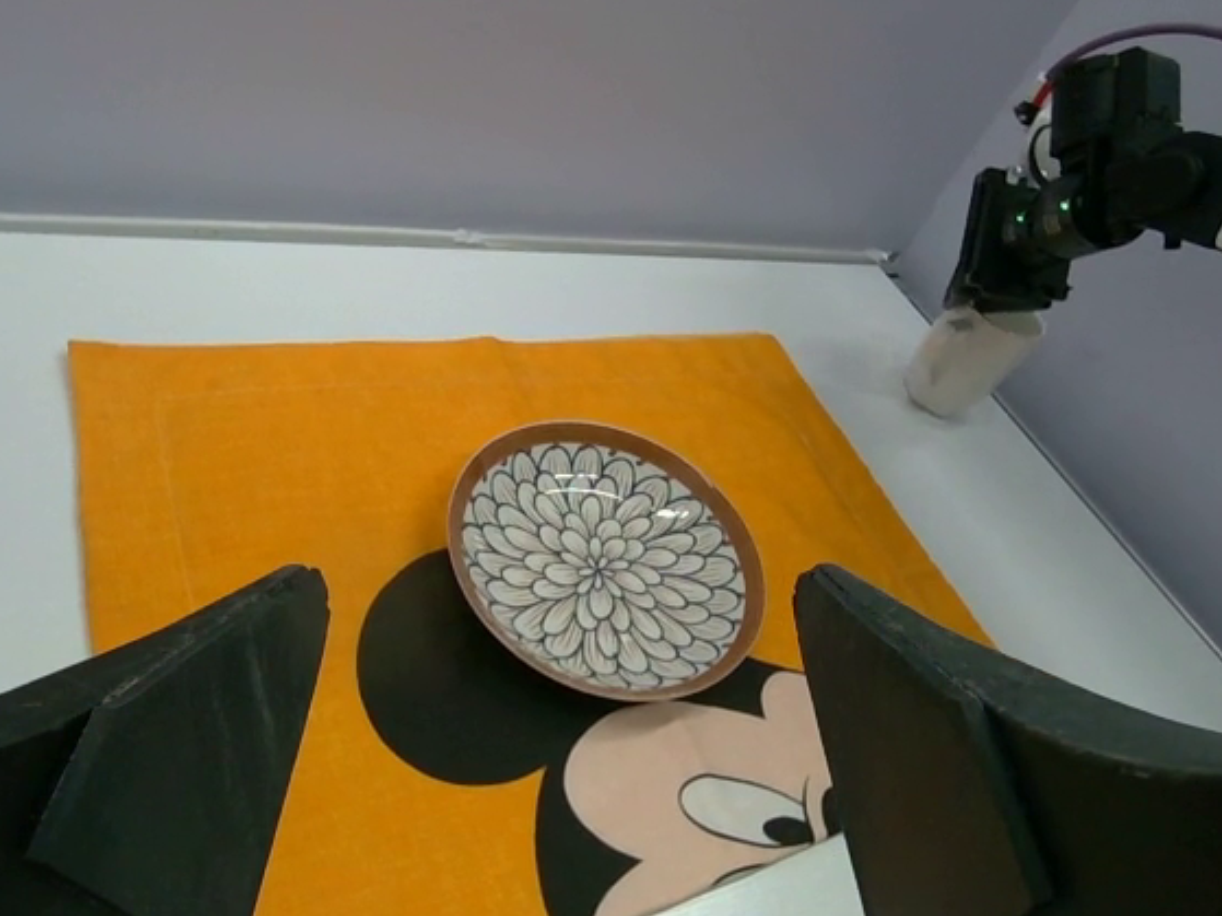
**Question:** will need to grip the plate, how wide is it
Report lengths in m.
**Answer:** 0.202 metres.

